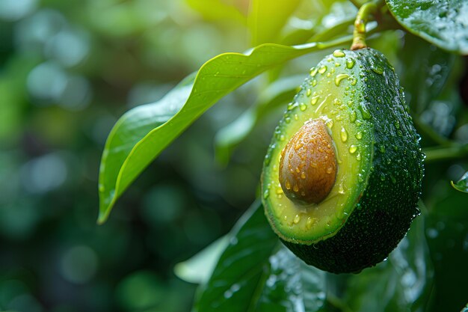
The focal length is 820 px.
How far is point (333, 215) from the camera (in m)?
0.38
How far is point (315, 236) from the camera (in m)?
0.39
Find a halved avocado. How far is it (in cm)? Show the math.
Position in the image: (358, 169)
Endpoints: (331, 270), (360, 50)
Span in the image = √((360 - 331)² + (270 - 50)²) = 222 px
Real span ≈ 10.5 cm
Distance = focal length × real span / span in the image = 820 × 10.5 / 222 = 38.8 cm
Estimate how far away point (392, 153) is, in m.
0.38
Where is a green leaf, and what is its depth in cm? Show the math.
Position in the image: (165, 128)
Endpoints: (100, 173), (347, 36)
Span in the image = √((347 - 100)² + (173 - 36)²) = 282 px
Real span ≈ 15.4 cm
Distance = focal length × real span / span in the image = 820 × 15.4 / 282 = 44.8 cm
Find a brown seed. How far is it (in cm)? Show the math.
Position in the image: (309, 164)
Endpoints: (303, 203), (315, 119)
Span in the image = √((315 - 303)² + (203 - 119)²) = 85 px
Real span ≈ 4.0 cm
Distance = focal length × real span / span in the image = 820 × 4.0 / 85 = 38.6 cm
